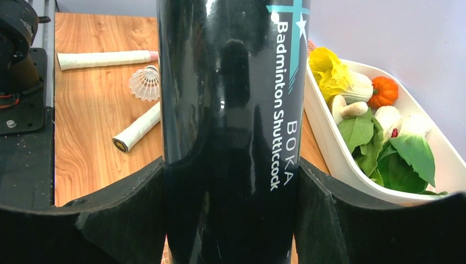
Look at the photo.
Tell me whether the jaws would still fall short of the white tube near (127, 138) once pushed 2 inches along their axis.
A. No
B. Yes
B. Yes

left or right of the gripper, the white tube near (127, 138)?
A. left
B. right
A. left

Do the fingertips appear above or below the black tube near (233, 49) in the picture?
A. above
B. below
B. below

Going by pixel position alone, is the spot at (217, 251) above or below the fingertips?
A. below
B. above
A. below

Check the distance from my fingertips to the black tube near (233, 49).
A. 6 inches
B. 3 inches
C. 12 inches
B. 3 inches

